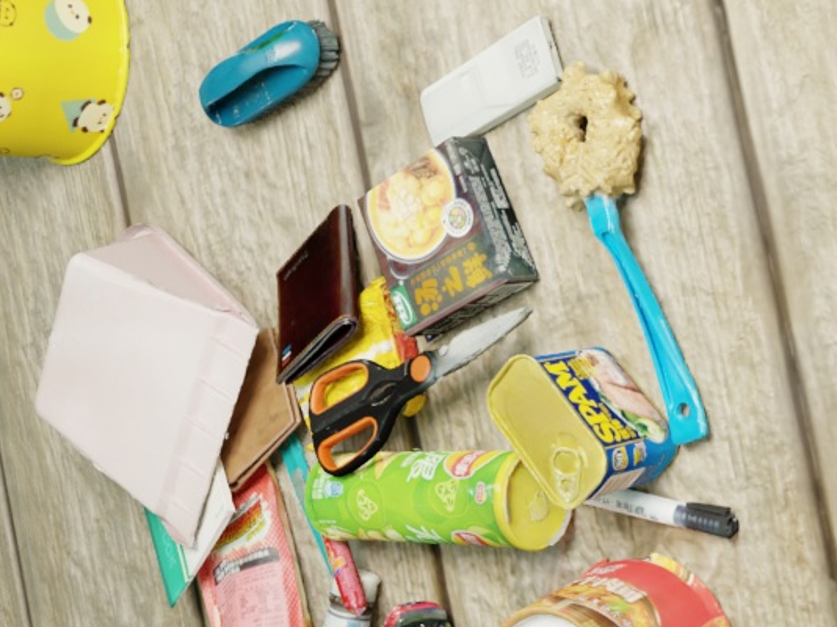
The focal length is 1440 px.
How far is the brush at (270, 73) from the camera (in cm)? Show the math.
Edges: (206, 115), (333, 32)
True size across the view ≈ 12.2 cm
Apparent size = √((333 - 206)² + (115 - 32)²) = 152 px
Distance = focal length · true size / apparent size = 1440 · 12.2 / 152 = 115.6 cm
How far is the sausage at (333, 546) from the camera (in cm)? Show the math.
Edges: (308, 482), (359, 613)
True size across the view ≈ 11.3 cm
Apparent size = √((359 - 308)² + (613 - 482)²) = 141 px
Distance = focal length · true size / apparent size = 1440 · 11.3 / 141 = 115.4 cm
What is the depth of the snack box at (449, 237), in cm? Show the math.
Edges: (415, 160), (477, 315)
True size across the view ≈ 12.1 cm
Apparent size = √((477 - 415)² + (315 - 160)²) = 167 px
Distance = focal length · true size / apparent size = 1440 · 12.1 / 167 = 104.3 cm
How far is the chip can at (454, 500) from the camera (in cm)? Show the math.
Edges: (303, 495), (571, 512)
True size across the view ≈ 19.8 cm
Apparent size = √((571 - 303)² + (512 - 495)²) = 269 px
Distance = focal length · true size / apparent size = 1440 · 19.8 / 269 = 106.0 cm
